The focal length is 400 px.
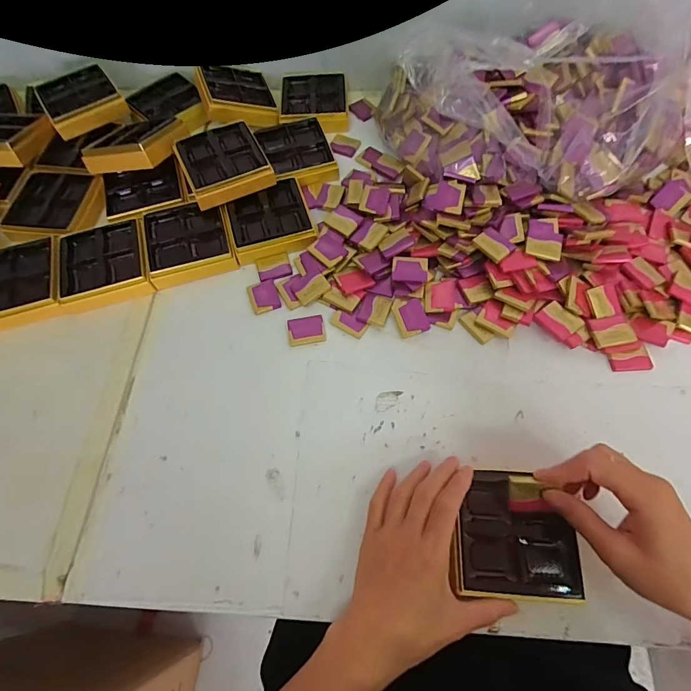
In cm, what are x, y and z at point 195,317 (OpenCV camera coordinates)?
(-17.2, -3.2, 45.9)

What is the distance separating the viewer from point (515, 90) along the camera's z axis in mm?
514

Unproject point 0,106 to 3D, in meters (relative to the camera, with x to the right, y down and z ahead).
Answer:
(-0.530, -0.368, 0.616)

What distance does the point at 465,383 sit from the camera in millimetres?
417

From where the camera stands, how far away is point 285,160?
0.54m

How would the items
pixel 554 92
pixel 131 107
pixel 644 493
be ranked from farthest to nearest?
pixel 131 107 > pixel 554 92 > pixel 644 493

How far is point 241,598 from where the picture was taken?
1.119 feet

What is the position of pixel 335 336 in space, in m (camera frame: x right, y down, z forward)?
(-0.011, -0.010, 0.441)

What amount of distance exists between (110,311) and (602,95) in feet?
2.14

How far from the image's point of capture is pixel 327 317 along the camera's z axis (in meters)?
0.45

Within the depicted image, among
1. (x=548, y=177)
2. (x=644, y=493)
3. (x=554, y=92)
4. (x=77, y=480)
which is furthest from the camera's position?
(x=554, y=92)

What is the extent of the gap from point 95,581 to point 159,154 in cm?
47.5

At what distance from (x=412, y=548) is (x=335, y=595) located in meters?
0.09

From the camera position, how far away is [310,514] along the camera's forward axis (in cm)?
36.6

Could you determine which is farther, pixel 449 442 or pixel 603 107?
pixel 603 107

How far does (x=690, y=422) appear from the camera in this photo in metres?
0.39

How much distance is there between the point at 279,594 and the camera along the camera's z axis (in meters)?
0.34

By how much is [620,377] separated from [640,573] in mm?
209

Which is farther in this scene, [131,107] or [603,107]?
[131,107]

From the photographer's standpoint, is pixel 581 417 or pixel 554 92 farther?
pixel 554 92

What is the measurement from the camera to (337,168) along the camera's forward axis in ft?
1.75

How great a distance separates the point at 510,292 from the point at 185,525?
1.320ft

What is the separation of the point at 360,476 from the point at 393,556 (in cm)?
8.4
